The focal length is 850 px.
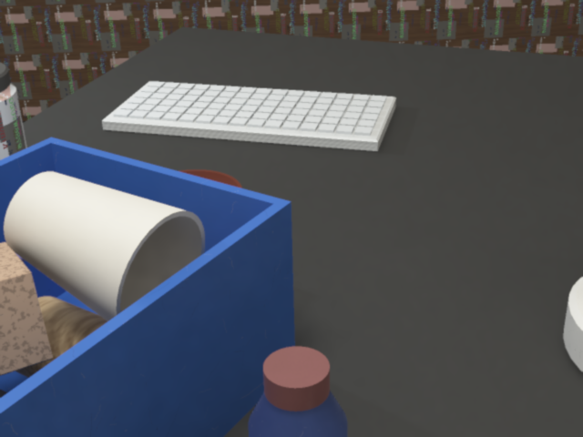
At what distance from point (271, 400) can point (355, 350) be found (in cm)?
19.6

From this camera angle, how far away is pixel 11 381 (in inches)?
21.32

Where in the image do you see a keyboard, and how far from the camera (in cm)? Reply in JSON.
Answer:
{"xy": [256, 116], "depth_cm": 90.6}

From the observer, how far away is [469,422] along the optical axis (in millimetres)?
502

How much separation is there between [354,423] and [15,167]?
278 mm

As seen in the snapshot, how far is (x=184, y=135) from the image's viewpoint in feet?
2.953

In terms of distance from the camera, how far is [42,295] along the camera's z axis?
24.19 inches

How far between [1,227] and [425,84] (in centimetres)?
61.3

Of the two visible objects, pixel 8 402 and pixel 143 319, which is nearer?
pixel 8 402

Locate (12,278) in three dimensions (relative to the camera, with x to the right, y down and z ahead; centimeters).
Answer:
(-13.4, 2.9, 40.6)

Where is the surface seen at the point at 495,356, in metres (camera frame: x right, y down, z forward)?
(0.134, 0.091, 0.558)

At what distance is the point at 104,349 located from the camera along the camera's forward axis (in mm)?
385

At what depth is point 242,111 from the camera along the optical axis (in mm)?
919

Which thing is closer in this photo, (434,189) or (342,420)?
(342,420)

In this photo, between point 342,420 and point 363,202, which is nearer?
point 342,420

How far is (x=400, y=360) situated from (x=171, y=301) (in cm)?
19.6

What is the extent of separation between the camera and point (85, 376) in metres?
0.378

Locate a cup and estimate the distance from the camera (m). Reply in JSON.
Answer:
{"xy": [100, 239], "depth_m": 0.428}

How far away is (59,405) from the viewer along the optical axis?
14.49 inches
